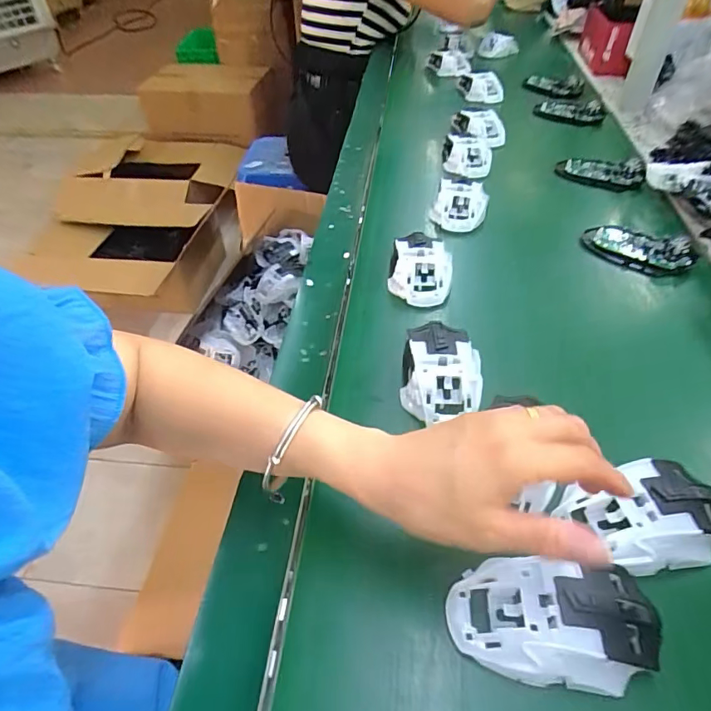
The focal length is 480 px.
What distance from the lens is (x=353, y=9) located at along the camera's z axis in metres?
1.046

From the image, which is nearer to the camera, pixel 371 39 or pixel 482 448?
pixel 482 448

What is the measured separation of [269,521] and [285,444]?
8.6cm

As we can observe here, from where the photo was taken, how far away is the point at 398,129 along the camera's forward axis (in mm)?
1025

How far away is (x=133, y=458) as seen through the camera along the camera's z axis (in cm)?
122.3

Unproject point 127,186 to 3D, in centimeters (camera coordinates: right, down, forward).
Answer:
(-84.0, -62.3, 176.6)

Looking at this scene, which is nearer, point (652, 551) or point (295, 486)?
point (652, 551)

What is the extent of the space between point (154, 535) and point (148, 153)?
1.478m

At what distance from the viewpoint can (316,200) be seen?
0.975 meters

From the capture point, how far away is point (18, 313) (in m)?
0.197

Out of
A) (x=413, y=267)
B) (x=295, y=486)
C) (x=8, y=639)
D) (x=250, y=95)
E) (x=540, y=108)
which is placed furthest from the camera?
(x=250, y=95)

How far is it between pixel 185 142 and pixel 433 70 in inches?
49.78

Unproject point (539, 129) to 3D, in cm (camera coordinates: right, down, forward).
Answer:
(32.6, -40.0, 84.9)

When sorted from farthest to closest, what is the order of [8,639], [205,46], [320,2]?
1. [205,46]
2. [320,2]
3. [8,639]

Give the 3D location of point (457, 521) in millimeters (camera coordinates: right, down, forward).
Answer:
(51, 83, 241)

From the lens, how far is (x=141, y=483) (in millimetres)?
1204

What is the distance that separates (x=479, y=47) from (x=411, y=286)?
2.789 ft

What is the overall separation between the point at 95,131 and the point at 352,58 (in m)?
1.665

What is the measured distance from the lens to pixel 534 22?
140.9 centimetres

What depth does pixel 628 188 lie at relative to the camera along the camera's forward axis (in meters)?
0.666

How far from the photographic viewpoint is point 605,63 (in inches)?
38.54

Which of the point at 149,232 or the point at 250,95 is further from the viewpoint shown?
the point at 250,95

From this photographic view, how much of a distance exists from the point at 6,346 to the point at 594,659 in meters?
0.322
